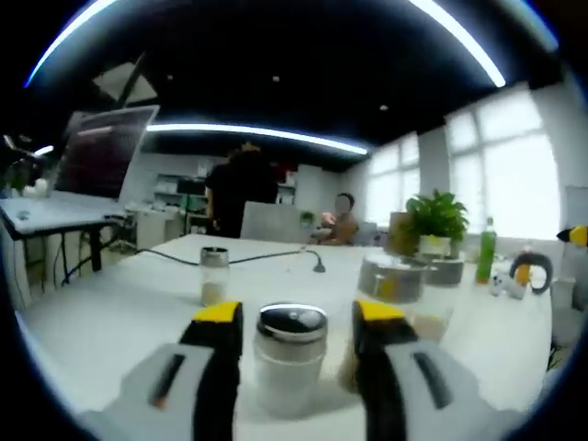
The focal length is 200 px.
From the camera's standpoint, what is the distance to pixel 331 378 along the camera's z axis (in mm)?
133

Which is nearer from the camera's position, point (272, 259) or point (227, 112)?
point (272, 259)

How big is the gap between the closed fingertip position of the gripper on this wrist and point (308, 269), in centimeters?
46.1

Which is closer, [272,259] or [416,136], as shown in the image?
[272,259]

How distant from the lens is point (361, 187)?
15.212ft

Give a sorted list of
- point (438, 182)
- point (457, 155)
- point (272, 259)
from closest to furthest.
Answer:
point (272, 259) → point (457, 155) → point (438, 182)

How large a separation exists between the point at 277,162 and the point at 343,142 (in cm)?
210.2

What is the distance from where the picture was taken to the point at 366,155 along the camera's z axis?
14.772 feet

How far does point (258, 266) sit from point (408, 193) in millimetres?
3248

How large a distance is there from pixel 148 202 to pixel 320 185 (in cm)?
506.4

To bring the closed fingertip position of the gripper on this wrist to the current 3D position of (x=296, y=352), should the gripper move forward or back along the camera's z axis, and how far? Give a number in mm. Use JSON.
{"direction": "back", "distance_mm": 40}

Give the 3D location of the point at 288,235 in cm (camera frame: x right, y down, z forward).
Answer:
(-9.0, 14.0, 151.8)

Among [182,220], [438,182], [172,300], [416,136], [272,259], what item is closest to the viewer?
[172,300]

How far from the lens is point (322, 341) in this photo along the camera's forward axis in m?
0.094

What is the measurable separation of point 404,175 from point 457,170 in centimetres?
120.8

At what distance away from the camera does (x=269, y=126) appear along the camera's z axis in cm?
371.5

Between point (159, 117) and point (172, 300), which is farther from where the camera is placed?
point (159, 117)

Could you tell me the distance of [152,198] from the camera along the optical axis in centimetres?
418.0

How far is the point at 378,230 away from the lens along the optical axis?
12.466ft

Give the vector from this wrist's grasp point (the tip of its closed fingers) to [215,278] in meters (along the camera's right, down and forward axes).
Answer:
(-0.119, 0.038, 0.125)

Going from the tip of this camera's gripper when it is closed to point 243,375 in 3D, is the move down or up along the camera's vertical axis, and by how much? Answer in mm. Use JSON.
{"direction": "down", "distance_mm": 95}

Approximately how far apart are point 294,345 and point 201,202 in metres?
5.576

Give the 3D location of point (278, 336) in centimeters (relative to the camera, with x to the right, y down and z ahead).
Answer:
(-1.1, 6.2, 8.7)

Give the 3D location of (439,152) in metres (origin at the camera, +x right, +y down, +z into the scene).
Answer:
(2.151, -1.011, 2.232)

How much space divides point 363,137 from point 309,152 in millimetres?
1848

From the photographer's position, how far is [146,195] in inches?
160.01

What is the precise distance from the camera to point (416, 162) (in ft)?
9.087
